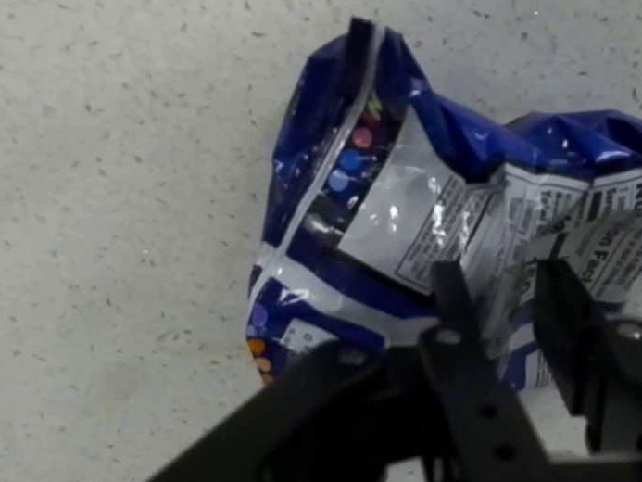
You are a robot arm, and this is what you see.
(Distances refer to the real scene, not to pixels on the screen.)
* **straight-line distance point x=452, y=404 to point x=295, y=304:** 77 millimetres.
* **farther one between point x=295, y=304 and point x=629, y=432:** Point x=295, y=304.
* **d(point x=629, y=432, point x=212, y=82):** 154 millimetres.
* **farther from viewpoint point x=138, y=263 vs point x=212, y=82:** Point x=138, y=263.
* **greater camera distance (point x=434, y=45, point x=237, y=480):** Point x=434, y=45.
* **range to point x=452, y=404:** 99 millimetres.
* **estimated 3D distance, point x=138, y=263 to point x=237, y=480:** 158 millimetres.
